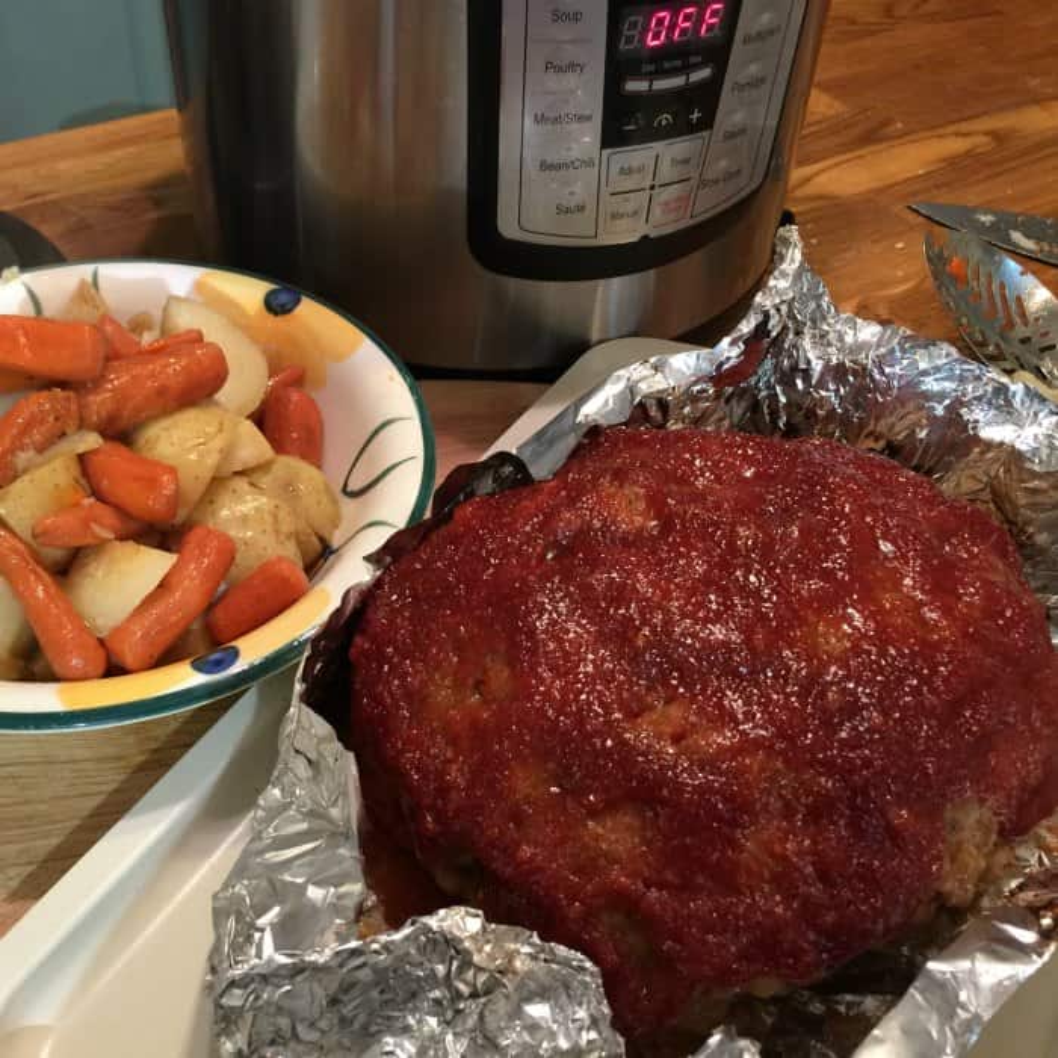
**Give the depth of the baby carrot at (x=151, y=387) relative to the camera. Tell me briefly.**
Depth: 610 mm.

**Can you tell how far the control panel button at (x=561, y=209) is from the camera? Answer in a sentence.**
I'd say 641 mm.

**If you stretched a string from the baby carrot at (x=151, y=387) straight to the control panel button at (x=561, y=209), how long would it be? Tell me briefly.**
Looks like 162 mm.

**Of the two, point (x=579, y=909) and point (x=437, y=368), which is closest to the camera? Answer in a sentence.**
Point (x=579, y=909) is nearer the lens.

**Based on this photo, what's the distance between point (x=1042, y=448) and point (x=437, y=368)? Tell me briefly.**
About 245 mm, straight-line.

